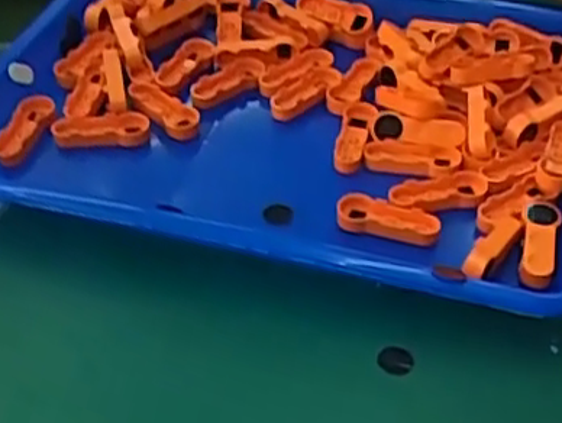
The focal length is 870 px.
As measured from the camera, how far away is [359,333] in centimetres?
37.9

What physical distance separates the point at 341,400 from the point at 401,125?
0.523ft

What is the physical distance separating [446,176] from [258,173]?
9.8cm

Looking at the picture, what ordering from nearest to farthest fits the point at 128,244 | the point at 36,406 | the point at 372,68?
the point at 36,406
the point at 128,244
the point at 372,68

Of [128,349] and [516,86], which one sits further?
[516,86]

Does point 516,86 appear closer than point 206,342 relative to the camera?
No

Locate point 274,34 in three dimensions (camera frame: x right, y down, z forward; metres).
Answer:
(-0.004, -0.107, 0.530)

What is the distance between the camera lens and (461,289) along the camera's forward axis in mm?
367

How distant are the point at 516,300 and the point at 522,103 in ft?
0.476

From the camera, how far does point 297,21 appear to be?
527 millimetres

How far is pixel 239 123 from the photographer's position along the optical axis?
494mm

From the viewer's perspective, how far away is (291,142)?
473mm

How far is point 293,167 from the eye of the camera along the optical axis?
1.504 ft

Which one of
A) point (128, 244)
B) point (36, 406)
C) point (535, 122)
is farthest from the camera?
point (535, 122)

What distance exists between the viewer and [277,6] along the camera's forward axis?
0.532 meters

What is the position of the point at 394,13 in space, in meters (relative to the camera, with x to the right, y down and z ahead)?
(0.069, -0.119, 0.528)

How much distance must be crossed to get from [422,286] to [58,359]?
0.159 m

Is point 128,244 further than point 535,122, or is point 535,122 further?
point 535,122

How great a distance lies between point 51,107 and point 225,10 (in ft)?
0.419

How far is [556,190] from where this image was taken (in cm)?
42.7

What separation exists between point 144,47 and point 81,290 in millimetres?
177

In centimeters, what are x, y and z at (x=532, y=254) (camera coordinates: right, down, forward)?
(11.6, 2.0, 39.8)

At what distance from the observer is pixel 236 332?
14.93 inches
